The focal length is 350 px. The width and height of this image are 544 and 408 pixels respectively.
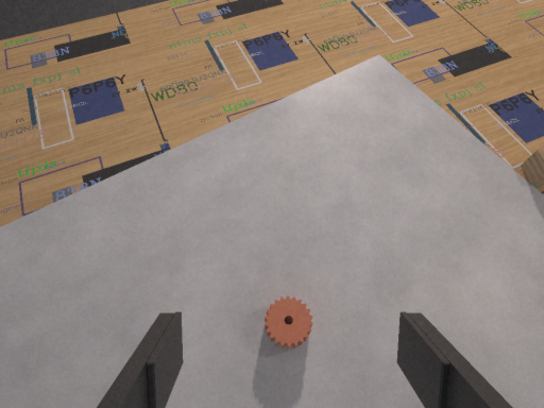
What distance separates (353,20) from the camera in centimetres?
49.9

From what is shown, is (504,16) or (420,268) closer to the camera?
(420,268)

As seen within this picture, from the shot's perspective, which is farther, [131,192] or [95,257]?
[131,192]

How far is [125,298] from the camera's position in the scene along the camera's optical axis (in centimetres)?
30.2

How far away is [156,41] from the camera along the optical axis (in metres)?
0.47

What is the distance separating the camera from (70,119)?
40.3cm

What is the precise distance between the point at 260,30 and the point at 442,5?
27.8 cm

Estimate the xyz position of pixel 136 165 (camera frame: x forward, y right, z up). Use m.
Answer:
(0.371, -0.145, 0.042)

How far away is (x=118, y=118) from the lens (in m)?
0.40

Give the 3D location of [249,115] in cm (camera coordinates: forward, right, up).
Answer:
(40.7, -2.7, 10.4)

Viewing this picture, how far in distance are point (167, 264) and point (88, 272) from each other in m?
0.07

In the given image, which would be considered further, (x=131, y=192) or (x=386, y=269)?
(x=131, y=192)

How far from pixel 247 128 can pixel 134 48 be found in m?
0.21

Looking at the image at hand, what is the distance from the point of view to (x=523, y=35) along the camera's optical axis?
485 mm

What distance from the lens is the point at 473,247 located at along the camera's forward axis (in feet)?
1.08

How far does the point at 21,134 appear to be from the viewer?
392mm

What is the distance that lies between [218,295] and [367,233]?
15.2cm

